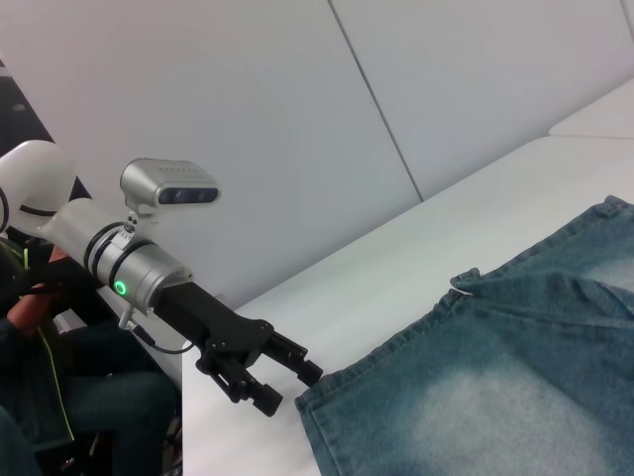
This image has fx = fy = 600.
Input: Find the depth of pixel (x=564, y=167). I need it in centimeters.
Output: Roughly 72.5 cm from the viewpoint.
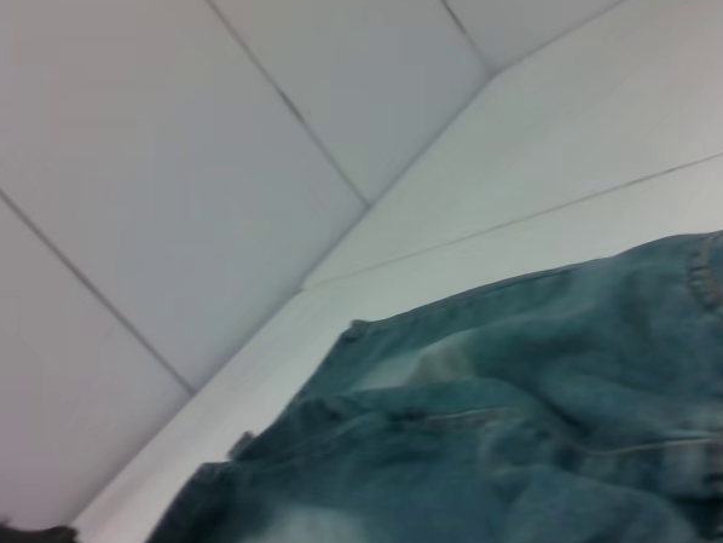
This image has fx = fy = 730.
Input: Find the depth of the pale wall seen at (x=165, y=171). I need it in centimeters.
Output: Roughly 95.6 cm from the viewpoint.
